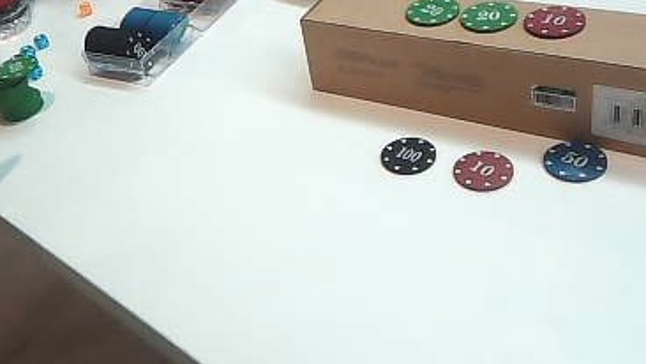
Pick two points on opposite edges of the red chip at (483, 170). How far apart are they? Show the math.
Physical size ≈ 3.7 cm
Opposite edges: (454, 170), (512, 170)
Size in pixels = 512 − 454 = 58 px
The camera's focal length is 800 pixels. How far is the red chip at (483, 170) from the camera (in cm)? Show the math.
Depth = focal length × physical size / size in pixels = 800 × 3.7 / 58 = 51.0 cm
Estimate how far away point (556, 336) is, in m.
0.425
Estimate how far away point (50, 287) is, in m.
1.624
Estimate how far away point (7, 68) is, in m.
0.710
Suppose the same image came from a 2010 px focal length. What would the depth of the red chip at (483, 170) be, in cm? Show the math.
Depth = focal length × physical size / size in pixels = 2010 × 3.7 / 58 = 128.2 cm
